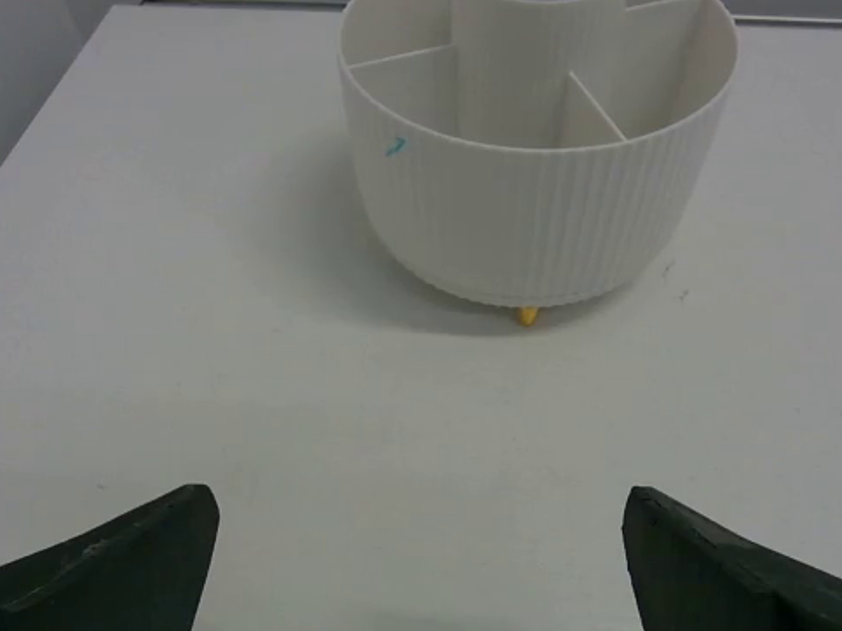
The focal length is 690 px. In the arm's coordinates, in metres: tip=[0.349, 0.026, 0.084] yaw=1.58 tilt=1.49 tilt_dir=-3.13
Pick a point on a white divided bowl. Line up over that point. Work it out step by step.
White divided bowl: at (532, 133)
Going straight down, the gripper lands at: (428, 625)
Offset right in the image ≈ 0.041 m
Offset up in the image ≈ 0.162 m
Image right, in the arm's axes = (cos(yaw), sin(yaw)) = (cos(1.58), sin(1.58)) = (-0.009, 1.000)
Image up, in the arm's axes = (-sin(yaw), cos(yaw)) = (-1.000, -0.009)
Move = offset right × image right + offset up × image up = 0.041 × (-0.009, 1.000) + 0.162 × (-1.000, -0.009) = (-0.162, 0.040) m
New position = tip + move = (0.349, 0.026) + (-0.162, 0.040) = (0.187, 0.066) m
Distance to move = √((-0.162)² + 0.040²) = 0.167 m
Lined up before moving (within 0.02 m)? 0.167 ≥ 0.02, so no
